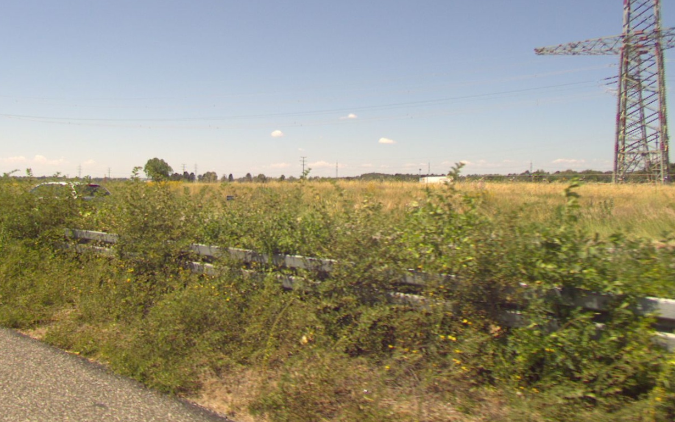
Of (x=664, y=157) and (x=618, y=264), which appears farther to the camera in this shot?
(x=664, y=157)

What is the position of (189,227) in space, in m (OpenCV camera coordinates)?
(-1.68, 0.18, 6.10)

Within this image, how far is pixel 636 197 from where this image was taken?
26.4 m

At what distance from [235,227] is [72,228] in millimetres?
2890

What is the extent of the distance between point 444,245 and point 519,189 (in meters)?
29.0

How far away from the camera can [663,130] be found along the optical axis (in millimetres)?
84955

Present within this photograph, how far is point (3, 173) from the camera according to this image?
26.6 feet

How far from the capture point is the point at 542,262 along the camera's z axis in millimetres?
3904

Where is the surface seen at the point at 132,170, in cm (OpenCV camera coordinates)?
(-244, -46, 625)

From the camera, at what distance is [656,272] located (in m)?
3.47

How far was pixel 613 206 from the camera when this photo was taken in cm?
2416

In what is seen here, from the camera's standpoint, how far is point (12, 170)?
8.50 meters

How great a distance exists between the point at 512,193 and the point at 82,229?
28645 mm

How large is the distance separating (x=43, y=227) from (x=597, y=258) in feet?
22.9

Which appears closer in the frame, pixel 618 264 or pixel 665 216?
pixel 618 264

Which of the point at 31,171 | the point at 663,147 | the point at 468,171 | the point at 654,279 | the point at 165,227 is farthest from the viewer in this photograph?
the point at 663,147

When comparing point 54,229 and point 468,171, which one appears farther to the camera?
point 54,229

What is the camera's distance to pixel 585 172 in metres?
3.61

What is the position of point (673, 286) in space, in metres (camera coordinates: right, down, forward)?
(1.88, 0.40, 3.43)

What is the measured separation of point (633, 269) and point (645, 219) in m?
21.4

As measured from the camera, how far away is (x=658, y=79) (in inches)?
3354

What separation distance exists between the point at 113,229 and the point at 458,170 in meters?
4.88

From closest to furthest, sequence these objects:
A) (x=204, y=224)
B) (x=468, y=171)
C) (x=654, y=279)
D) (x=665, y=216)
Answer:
(x=654, y=279) → (x=468, y=171) → (x=204, y=224) → (x=665, y=216)
